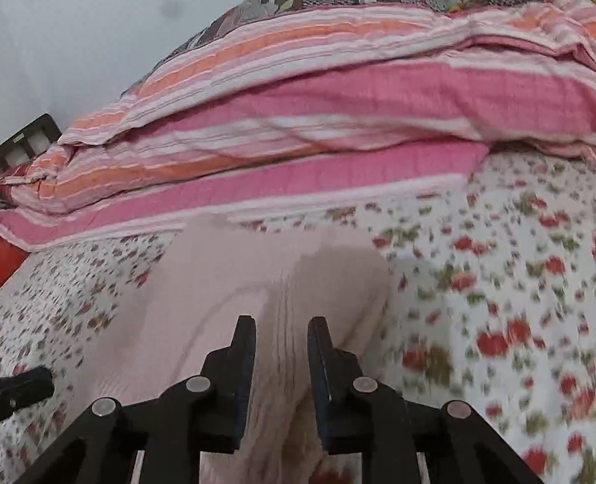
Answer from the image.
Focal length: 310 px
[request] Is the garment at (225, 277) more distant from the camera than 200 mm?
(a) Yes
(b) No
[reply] (a) Yes
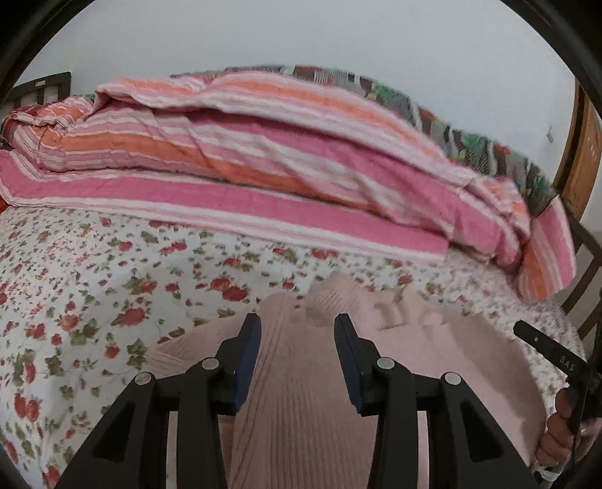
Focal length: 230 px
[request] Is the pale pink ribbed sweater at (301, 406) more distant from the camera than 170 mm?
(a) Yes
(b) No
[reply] (b) No
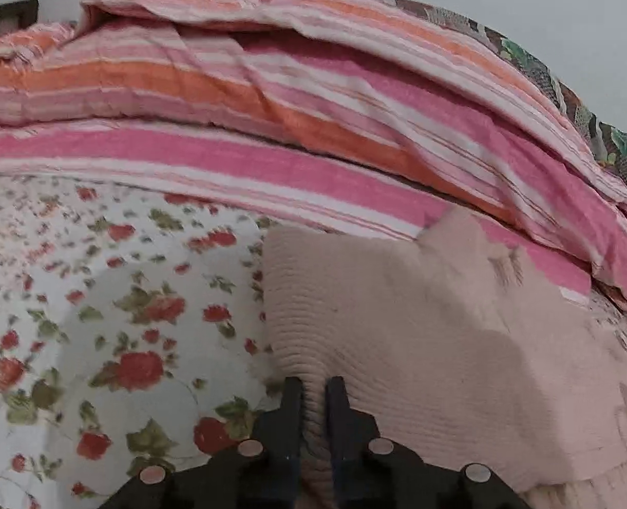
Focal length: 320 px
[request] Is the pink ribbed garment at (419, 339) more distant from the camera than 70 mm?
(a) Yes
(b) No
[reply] (a) Yes
